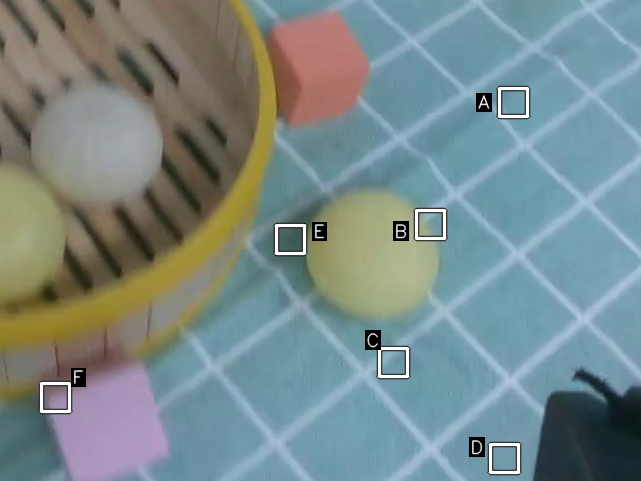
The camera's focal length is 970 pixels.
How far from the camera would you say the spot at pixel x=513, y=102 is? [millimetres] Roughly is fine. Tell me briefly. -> Roughly 499 mm.
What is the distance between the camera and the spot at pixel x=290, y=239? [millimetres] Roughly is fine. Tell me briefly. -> 429 mm.
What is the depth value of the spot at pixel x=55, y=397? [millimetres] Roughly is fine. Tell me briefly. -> Maybe 325 mm.
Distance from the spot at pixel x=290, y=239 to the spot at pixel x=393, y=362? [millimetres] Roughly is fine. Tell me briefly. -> That's roughly 70 mm.
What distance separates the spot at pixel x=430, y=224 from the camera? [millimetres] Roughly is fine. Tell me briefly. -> Estimated at 450 mm.
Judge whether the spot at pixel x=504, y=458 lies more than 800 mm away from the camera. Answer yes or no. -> No.
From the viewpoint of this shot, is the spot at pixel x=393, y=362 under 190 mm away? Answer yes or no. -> No.
